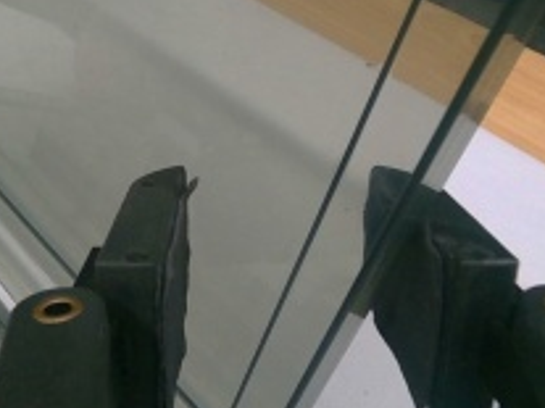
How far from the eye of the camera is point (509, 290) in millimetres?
76

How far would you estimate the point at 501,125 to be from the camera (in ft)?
0.95

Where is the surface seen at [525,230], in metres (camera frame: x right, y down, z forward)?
(0.095, 0.010, 0.225)

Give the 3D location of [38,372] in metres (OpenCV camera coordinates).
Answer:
(-0.024, 0.017, 0.057)

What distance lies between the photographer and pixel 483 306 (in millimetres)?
76

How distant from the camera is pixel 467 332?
0.253ft

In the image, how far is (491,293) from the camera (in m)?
0.08

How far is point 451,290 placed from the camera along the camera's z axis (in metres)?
0.07

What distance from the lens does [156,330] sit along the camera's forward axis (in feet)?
0.23

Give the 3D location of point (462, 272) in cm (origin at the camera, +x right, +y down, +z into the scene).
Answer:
(2.4, 0.9, 7.4)

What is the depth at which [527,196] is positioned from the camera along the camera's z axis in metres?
0.24

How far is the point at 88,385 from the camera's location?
0.06 m
